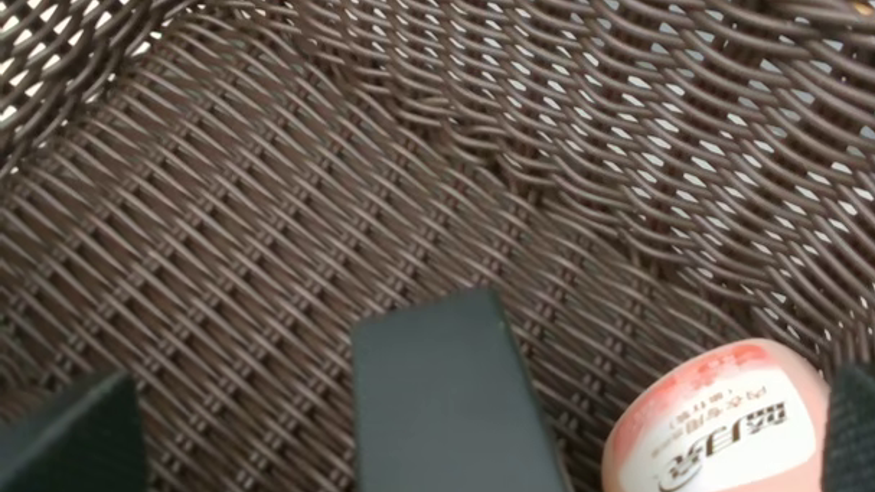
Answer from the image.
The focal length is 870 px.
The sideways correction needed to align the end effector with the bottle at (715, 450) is 0.043 meters right.
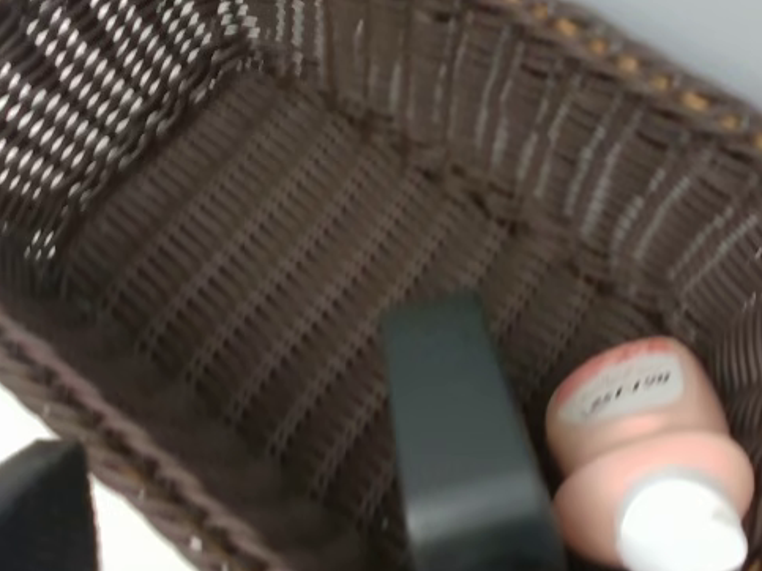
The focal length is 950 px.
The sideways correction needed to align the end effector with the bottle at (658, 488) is 0.043 meters right.
